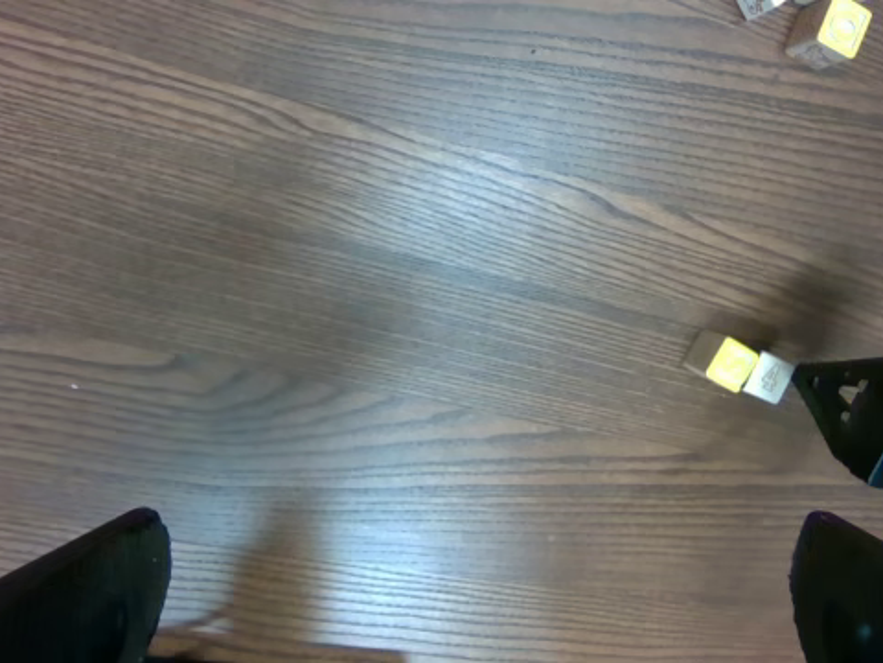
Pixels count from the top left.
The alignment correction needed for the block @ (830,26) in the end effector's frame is 22.1 centimeters right and 8.1 centimeters up.
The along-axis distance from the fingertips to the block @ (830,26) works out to 34.0 centimeters.
